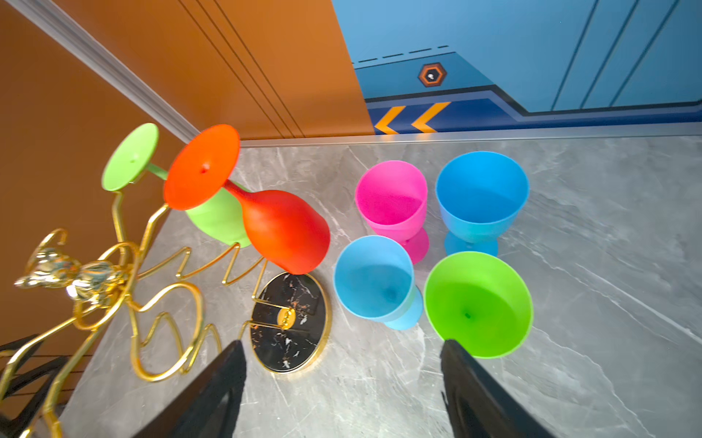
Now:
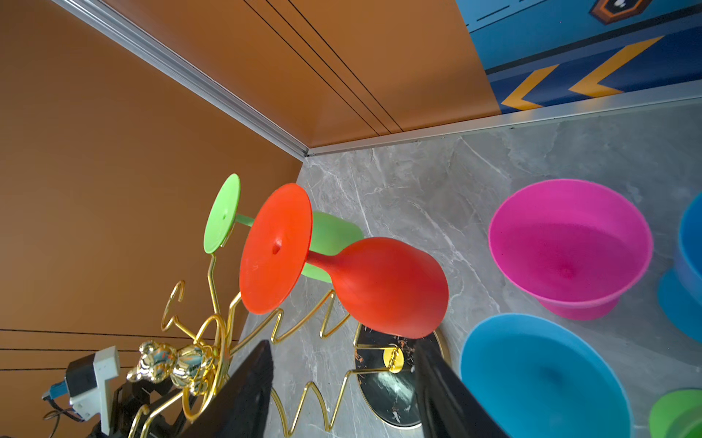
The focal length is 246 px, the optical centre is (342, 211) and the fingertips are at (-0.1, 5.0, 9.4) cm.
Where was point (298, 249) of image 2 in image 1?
[225, 171]
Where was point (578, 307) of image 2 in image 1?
[396, 228]
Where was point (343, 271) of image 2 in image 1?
[254, 202]
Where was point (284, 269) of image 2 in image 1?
[210, 183]
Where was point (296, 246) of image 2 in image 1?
[223, 168]
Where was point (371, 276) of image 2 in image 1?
[276, 210]
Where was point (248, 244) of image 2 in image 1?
[173, 170]
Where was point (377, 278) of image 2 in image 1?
[281, 213]
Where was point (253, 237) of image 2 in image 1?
[179, 163]
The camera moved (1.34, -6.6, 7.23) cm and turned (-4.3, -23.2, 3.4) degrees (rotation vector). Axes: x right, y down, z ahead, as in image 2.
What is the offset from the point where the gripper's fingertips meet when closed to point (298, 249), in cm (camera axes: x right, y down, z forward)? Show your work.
In image 1: (225, 171)
Lens distortion: small
Without the rotation = (225, 171) rotated by (4.3, 23.2, -3.4) degrees = (329, 160)
Shift in y = 160 - 249 = -89 px
Pixels from centre = 160 - 211 = -51 px
Depth = (focal length * move down - pixels from centre * move ahead) / shift = (246 * (-6.6) - (-51) * 7.23) / (-89) = (-1623.6 - (-368.73)) / (-89) = -1254.87 / (-89) = 14.1 cm
Right of the camera ~ -2.5 cm
Down from the camera ~ 2.0 cm
Offset = (right, down, depth) - fingertips = (-2.5, 2.0, 14.1) - (-0.1, 5.0, 9.4) = (-2.4, -3.0, 4.7) cm
Is that point where the fingertips would close? no
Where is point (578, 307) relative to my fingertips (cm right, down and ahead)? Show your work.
In image 1: (396, 228)
Lens distortion: small
Without the rotation = (396, 228) rotated by (4.3, 23.2, -3.4) degrees = (518, 204)
Shift in y = 204 - 307 = -103 px
Pixels from centre = 204 - 211 = -7 px
Depth = (focal length * move down - pixels from centre * move ahead) / shift = (246 * (-6.6) - (-7) * 7.23) / (-103) = (-1623.6 - (-50.61)) / (-103) = -1572.99 / (-103) = 15.3 cm
Right of the camera ~ 14.7 cm
Down from the camera ~ 5.5 cm
Offset = (right, down, depth) - fingertips = (14.7, 5.5, 15.3) - (-0.1, 5.0, 9.4) = (14.8, 0.5, 5.9) cm
Is that point where the fingertips would close? no
